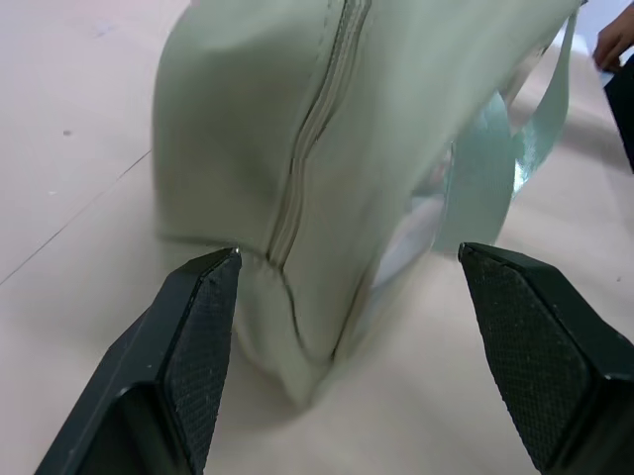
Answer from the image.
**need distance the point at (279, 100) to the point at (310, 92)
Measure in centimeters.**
0.8 cm

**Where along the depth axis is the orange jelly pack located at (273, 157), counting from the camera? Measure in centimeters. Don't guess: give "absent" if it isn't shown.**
absent

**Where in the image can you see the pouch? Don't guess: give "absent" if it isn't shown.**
(298, 148)

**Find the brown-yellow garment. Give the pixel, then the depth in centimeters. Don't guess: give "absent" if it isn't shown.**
absent

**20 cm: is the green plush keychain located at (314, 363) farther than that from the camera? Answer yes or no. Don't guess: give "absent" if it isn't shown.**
absent

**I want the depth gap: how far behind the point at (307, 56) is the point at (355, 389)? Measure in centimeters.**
9.0 cm

